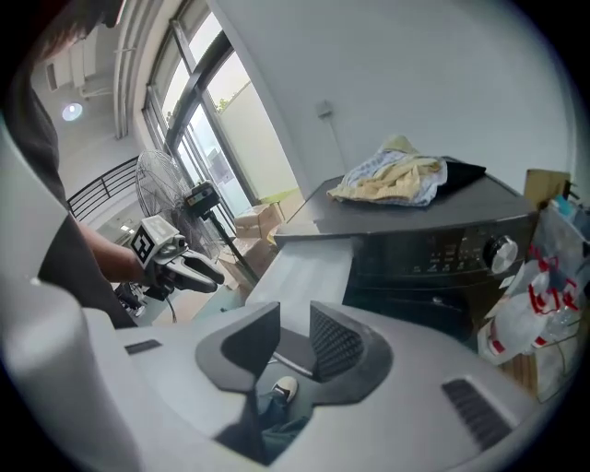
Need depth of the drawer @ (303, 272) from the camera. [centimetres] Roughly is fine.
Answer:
26 centimeters
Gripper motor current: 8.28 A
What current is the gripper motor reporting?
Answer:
The gripper motor is reporting a current of 8.28 A.
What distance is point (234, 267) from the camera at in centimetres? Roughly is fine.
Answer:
114 centimeters
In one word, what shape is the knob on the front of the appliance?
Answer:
Round
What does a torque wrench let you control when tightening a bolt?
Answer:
It lets you control how much turning force is applied to the bolt.
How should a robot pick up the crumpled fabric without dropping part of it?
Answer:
It should pinch several layers firmly near the middle of the pile and lift slowly.
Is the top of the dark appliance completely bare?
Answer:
No, there is a pile of cloth on top of it.
